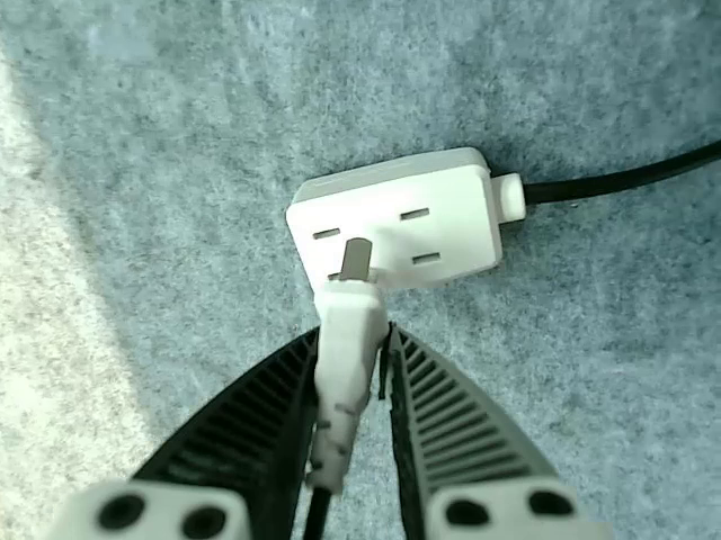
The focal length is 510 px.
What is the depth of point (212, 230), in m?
0.16
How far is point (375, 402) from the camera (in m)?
0.18
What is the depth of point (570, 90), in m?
0.13
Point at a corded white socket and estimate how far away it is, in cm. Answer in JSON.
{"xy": [432, 208], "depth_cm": 12.2}
